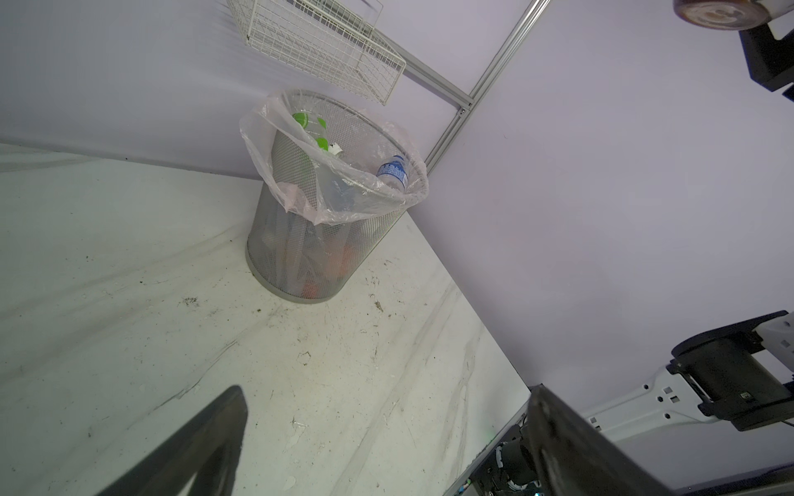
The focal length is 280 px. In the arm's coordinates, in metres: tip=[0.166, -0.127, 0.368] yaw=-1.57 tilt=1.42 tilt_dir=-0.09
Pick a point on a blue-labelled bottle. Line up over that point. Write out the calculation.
Blue-labelled bottle: at (393, 172)
Where the gripper would land: below the image
Gap right in the image: about 0.055 m
Gap up in the image: about 0.381 m
Image right, in the arm's axes = (cos(yaw), sin(yaw)) = (cos(-1.57), sin(-1.57)) = (0.001, -1.000)
Image up, in the arm's axes = (-sin(yaw), cos(yaw)) = (1.000, 0.001)
Move = gap right * image right + gap up * image up = 0.055 * (0.001, -1.000) + 0.381 * (1.000, 0.001) = (0.381, -0.055) m
Target = tip + move = (0.166, -0.127) + (0.381, -0.055) = (0.547, -0.182) m
Length of the move = sqrt(0.381^2 + (-0.055)^2) = 0.385 m
Already lined up (within 0.02 m)? 0.385 >= 0.02, so no
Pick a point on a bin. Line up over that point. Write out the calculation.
Bin: at (301, 258)
Where the gripper would land: below the image
Gap right in the image: about -0.019 m
Gap up in the image: about 0.302 m
Image right, in the arm's axes = (cos(yaw), sin(yaw)) = (cos(-1.57), sin(-1.57)) = (0.001, -1.000)
Image up, in the arm's axes = (-sin(yaw), cos(yaw)) = (1.000, 0.001)
Move = gap right * image right + gap up * image up = -0.019 * (0.001, -1.000) + 0.302 * (1.000, 0.001) = (0.302, 0.019) m
Target = tip + move = (0.166, -0.127) + (0.302, 0.019) = (0.468, -0.108) m
Length of the move = sqrt(0.302^2 + 0.019^2) = 0.303 m
Already lined up (within 0.02 m)? 0.303 >= 0.02, so no
